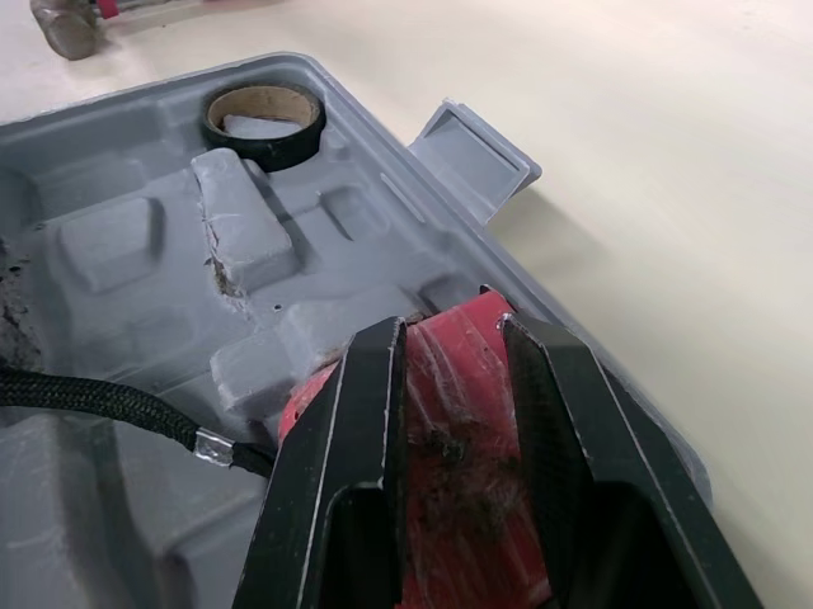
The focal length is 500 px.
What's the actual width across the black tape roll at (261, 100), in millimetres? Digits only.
38
